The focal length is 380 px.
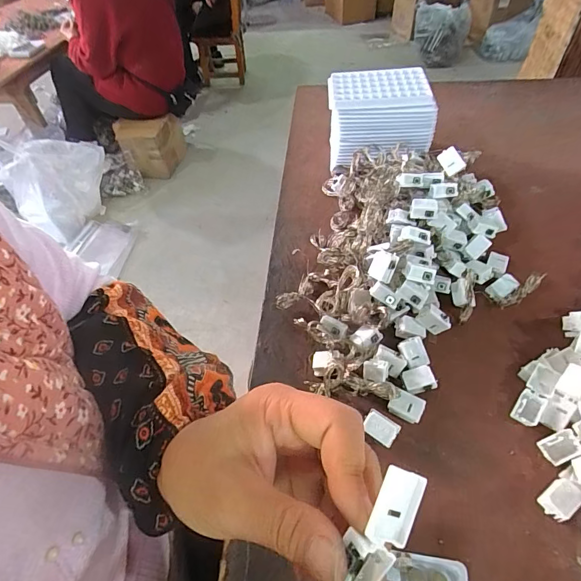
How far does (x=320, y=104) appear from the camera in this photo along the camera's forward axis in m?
0.673

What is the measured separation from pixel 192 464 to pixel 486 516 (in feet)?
0.739

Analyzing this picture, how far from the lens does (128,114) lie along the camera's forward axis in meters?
1.627

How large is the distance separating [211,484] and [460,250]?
0.352m

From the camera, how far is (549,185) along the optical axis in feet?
1.665

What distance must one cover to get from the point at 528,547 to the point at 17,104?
2.099 metres

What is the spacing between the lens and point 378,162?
0.439 metres

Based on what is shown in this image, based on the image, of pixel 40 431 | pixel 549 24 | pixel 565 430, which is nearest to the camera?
pixel 40 431

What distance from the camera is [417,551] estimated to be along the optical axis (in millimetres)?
258

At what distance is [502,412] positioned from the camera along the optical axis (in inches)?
12.70

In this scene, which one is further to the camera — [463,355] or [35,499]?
[463,355]

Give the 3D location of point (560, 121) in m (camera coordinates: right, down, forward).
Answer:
(0.425, -0.266, 0.598)

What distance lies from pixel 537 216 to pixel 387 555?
47.1 centimetres

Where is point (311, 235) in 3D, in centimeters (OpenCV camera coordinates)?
(2.6, -6.8, 46.7)

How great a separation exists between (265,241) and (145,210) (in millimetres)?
595

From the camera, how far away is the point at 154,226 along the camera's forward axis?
1.624 metres

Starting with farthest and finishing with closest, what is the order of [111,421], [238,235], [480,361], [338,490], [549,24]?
[238,235]
[549,24]
[480,361]
[111,421]
[338,490]

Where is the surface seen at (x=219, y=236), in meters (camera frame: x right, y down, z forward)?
(-0.296, -0.225, 1.595)

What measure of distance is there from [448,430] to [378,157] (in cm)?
29.7

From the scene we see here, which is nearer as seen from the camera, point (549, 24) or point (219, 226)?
point (549, 24)

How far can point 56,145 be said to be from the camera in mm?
1436

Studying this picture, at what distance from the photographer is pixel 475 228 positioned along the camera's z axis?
0.411m

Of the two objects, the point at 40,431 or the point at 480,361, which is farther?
the point at 480,361
